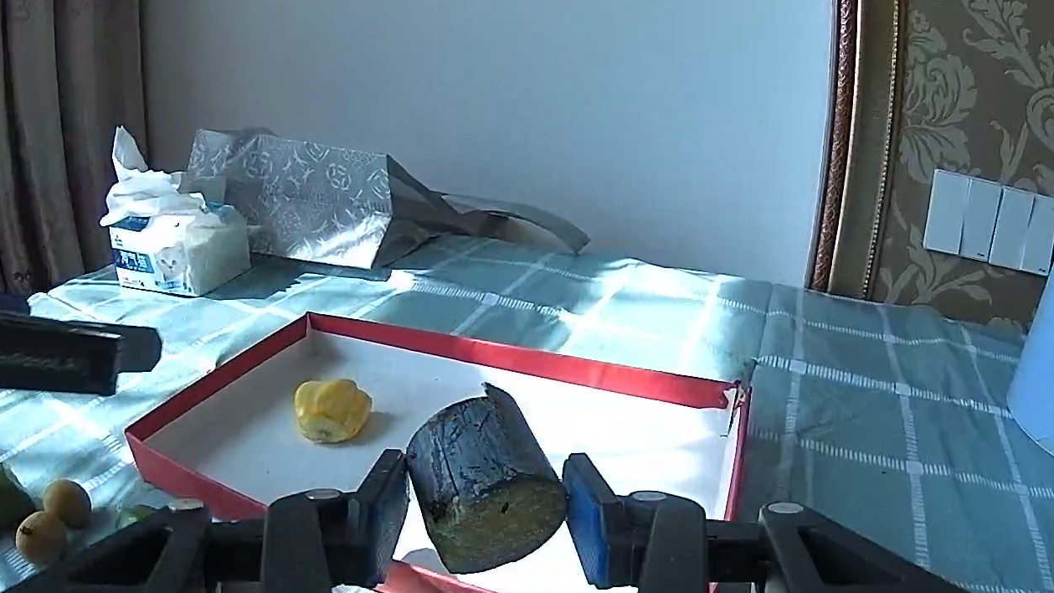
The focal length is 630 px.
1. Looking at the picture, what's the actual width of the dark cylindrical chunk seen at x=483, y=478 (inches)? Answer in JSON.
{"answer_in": 1.1}
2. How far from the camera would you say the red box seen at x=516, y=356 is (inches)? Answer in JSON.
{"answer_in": 16.0}
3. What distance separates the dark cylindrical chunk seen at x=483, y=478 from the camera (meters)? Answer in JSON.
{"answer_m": 0.119}
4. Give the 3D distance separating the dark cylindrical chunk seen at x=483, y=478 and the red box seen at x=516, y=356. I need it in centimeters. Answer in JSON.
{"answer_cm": 28.9}
